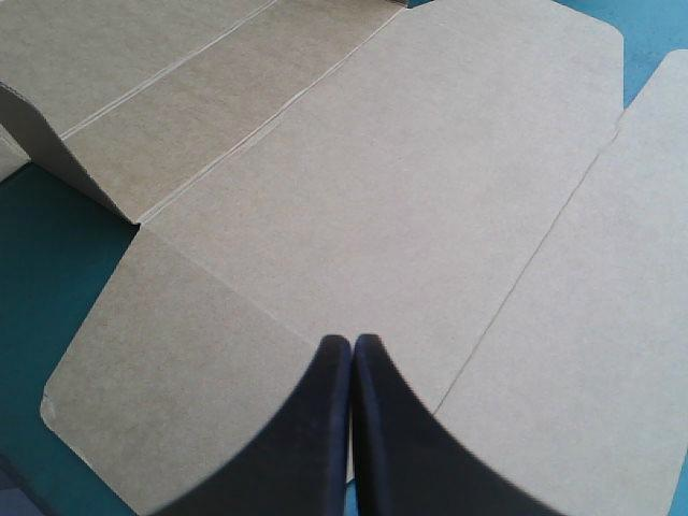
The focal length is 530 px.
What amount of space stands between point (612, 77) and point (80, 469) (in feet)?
1.364

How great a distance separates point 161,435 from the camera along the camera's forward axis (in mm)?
236

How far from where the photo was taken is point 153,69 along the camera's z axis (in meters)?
0.385

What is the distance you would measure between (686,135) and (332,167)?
242mm

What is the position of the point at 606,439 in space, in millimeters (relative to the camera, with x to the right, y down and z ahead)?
(118, 93, 241)

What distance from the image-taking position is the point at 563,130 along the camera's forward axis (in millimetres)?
362

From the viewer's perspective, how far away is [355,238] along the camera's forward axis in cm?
30.2

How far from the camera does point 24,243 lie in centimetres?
29.5

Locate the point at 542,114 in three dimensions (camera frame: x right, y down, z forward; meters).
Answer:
(0.138, -0.082, 0.371)

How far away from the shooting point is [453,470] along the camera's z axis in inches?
2.73

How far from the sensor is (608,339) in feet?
0.886

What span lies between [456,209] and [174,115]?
0.643 ft

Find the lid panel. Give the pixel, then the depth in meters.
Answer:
(376, 183), 0.327 meters

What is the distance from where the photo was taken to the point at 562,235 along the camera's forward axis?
308 mm

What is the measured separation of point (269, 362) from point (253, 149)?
14.5cm

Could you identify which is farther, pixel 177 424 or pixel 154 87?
pixel 154 87

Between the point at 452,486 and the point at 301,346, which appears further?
the point at 301,346
